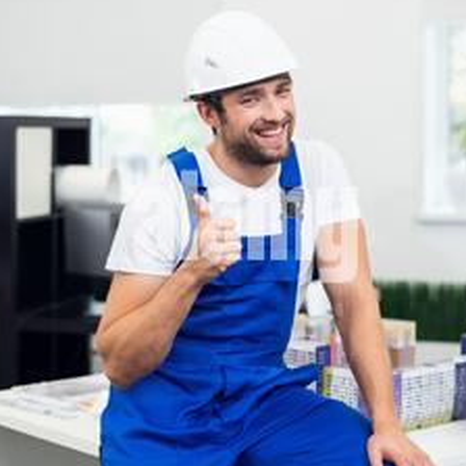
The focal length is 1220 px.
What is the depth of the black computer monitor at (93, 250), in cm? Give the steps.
Opposite edges: (115, 202), (97, 298)
Real span ~ 36.1 cm
Apparent span = sqrt((115 - 97)**2 + (298 - 202)**2) = 98 px
Distance from the camera = focal length * real span / apparent span = 1220 * 36.1 / 98 = 449.4 cm
